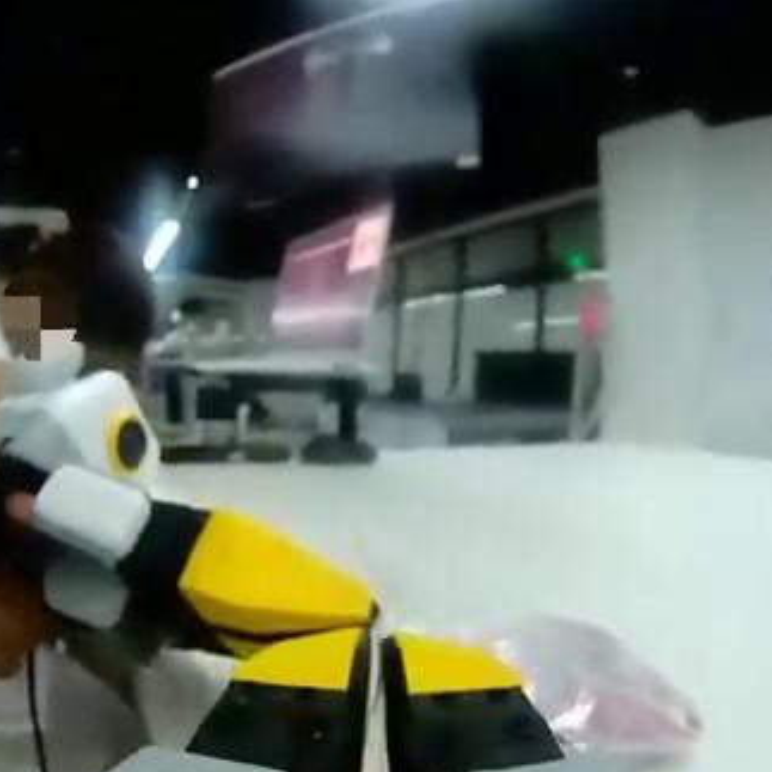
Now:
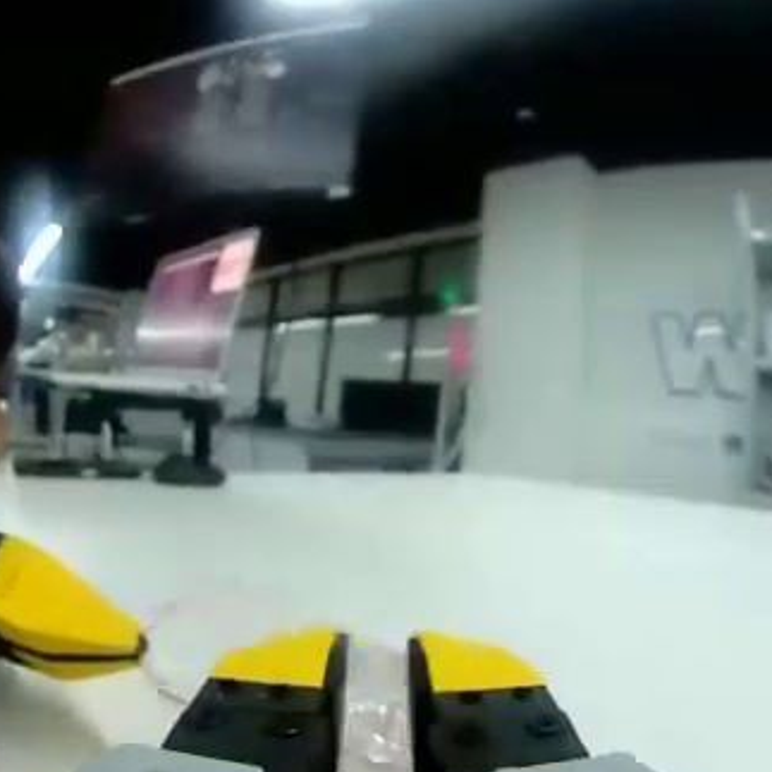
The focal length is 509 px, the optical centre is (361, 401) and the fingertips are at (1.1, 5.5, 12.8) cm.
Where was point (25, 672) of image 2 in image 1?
[215, 663]
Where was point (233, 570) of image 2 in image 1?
[383, 549]
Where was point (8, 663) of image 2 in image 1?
[199, 653]
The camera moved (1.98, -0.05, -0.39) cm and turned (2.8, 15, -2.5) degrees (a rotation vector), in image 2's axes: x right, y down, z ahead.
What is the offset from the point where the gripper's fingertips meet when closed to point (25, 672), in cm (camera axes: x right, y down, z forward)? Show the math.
Match in image 1: (215, 663)
Lens distortion: too large to triangulate
Estimated depth: about 14.7 cm
Right of the camera: about -13.4 cm
Down from the camera: about 10.8 cm
From the fingertips = (right, down, depth) - fingertips = (-13.4, 10.8, 14.7) - (1.1, 5.5, 12.8) = (-14.5, 5.3, 1.9) cm
Would closing now pinch that exact spot? no
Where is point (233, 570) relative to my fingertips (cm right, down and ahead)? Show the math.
Match in image 1: (383, 549)
Lens distortion: too large to triangulate
Estimated depth: about 33.1 cm
Right of the camera: about -8.9 cm
Down from the camera: about 11.7 cm
From the fingertips = (right, down, depth) - fingertips = (-8.9, 11.7, 33.1) - (1.1, 5.5, 12.8) = (-10.0, 6.2, 20.3) cm
Would closing now pinch that exact spot? no
